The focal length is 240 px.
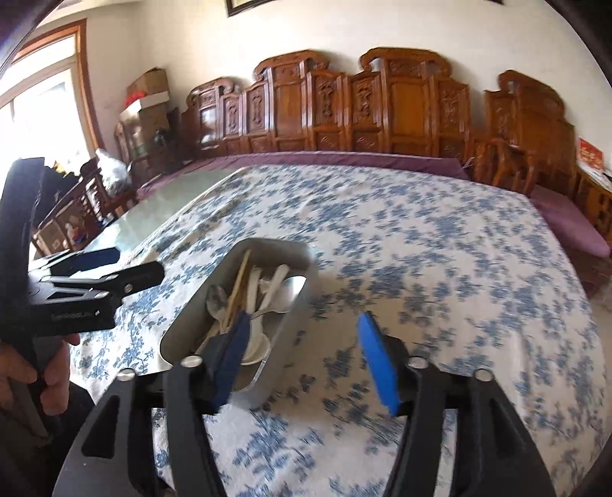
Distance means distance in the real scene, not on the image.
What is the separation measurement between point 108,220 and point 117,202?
324 mm

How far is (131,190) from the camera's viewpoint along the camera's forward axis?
55.18 inches

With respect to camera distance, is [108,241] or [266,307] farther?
[108,241]

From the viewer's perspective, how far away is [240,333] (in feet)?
0.341

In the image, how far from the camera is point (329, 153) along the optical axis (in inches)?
47.24

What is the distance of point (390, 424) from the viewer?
16.7 cm

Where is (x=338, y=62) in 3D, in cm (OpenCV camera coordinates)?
(19.8, -114.7, 101.2)

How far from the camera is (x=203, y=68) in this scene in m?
1.276

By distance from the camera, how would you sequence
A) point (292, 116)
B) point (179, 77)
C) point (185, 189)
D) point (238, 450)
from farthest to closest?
point (179, 77) > point (292, 116) > point (185, 189) > point (238, 450)

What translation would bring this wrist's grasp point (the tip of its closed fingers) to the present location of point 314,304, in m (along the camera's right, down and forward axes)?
(0.011, 0.022, 0.168)

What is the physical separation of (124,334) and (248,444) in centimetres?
26.4

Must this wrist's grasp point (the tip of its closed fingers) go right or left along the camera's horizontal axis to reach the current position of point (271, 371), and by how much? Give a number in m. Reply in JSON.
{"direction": "left", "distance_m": 0.032}

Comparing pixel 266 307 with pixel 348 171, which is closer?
pixel 266 307

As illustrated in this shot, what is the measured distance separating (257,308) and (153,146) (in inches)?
76.67

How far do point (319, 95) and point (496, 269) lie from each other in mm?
1309

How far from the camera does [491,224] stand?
0.378m

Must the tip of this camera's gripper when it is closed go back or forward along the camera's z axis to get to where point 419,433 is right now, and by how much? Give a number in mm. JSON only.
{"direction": "back", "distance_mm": 85}

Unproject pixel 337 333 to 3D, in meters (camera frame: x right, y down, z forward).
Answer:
(0.038, 0.087, 0.258)

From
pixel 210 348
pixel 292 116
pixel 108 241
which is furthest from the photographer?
pixel 292 116

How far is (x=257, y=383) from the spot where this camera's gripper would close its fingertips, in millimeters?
90

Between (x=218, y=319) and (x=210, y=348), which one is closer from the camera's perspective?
(x=210, y=348)

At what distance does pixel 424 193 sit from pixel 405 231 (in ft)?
0.627

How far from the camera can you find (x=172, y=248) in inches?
17.44

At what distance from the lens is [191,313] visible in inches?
9.84

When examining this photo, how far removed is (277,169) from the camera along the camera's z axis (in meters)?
0.739

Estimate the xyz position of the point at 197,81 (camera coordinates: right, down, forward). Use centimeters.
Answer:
(-87.1, -143.6, 136.4)

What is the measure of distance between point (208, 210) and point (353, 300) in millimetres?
454
